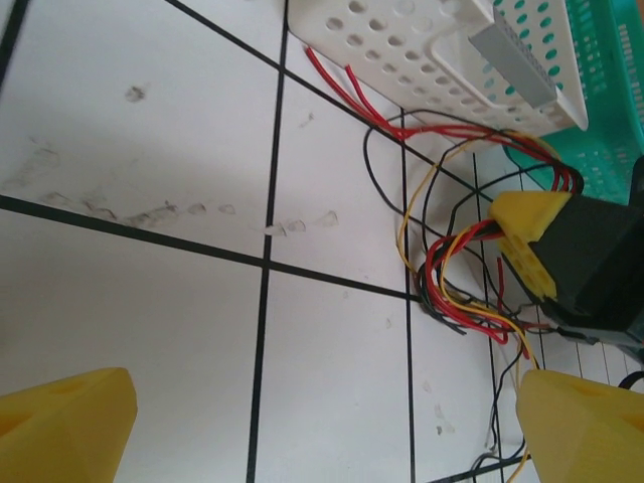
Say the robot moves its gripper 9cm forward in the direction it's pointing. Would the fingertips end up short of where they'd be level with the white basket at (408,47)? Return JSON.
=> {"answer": true}
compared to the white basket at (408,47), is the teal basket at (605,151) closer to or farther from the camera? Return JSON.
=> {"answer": "farther"}
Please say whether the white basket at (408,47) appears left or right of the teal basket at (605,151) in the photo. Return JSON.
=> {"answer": "left"}
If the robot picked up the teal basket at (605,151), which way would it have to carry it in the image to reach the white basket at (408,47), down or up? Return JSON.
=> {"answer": "up"}
